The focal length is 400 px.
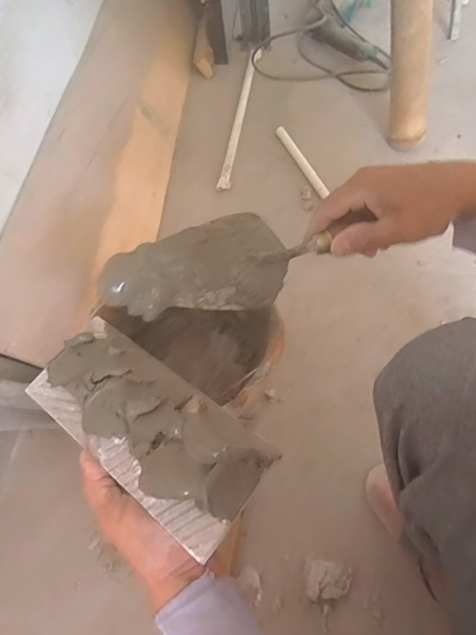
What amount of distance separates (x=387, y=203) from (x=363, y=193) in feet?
0.07

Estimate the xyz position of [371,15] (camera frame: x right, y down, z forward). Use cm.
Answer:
(33.5, -75.5, 100.5)

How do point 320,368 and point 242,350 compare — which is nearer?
point 242,350

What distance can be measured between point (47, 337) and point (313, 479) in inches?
16.67

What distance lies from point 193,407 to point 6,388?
0.911 feet

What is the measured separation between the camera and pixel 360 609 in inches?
19.79

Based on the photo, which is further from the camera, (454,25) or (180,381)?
(454,25)

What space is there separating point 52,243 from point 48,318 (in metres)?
0.11

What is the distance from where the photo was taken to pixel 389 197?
0.33 m

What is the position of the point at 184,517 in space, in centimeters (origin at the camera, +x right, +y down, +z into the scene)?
(-3.9, 14.4, 28.9)

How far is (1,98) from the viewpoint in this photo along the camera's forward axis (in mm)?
519

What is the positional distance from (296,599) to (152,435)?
37.4 cm

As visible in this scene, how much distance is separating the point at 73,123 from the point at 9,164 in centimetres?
17.4

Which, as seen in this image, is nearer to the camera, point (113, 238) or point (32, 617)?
point (32, 617)

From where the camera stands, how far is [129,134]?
0.78 m

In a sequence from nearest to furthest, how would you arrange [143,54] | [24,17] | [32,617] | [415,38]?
[32,617] → [24,17] → [415,38] → [143,54]

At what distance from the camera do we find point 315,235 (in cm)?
36.8

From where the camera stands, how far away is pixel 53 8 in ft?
2.02

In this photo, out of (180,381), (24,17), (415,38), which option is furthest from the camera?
(415,38)

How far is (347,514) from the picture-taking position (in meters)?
0.56

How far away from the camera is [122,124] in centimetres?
77.1

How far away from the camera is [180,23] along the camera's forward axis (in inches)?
37.65

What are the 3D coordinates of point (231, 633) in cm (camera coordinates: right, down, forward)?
(-0.5, 21.5, 27.3)
